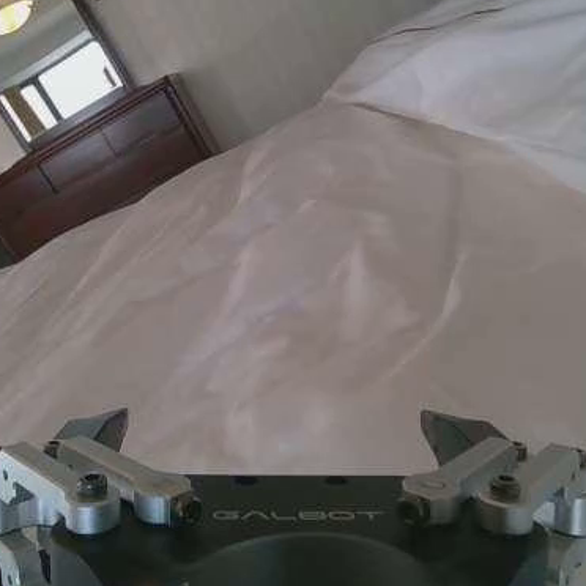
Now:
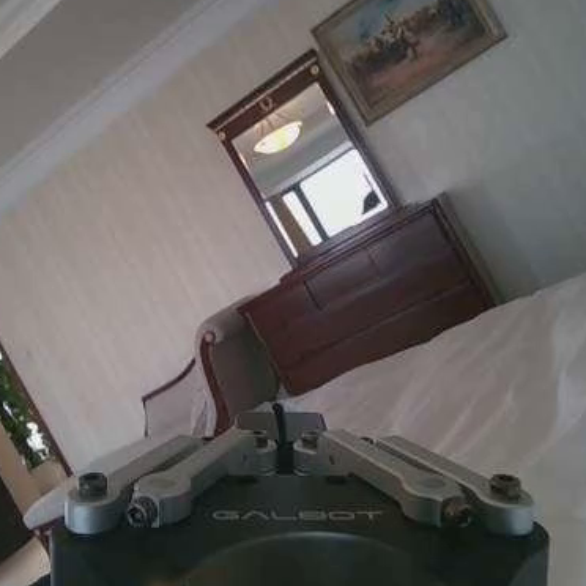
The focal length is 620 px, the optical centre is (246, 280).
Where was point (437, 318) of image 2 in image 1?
hidden
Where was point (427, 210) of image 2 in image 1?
[159, 88]
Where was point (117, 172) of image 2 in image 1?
out of view
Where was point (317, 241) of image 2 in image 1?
[52, 126]
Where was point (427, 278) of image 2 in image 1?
[163, 157]
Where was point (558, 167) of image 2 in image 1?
[279, 52]
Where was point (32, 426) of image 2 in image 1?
out of view
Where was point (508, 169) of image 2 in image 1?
[235, 52]
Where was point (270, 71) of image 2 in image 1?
out of view
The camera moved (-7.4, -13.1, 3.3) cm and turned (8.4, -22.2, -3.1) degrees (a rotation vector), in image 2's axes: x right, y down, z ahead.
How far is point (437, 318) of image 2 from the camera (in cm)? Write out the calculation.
Same point in image 1: hidden, so can't triangulate
Estimated depth ≈ 290.0 cm
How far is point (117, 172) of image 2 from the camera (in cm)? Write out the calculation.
Same point in image 1: out of view, so can't triangulate
Estimated depth ≈ 392.8 cm
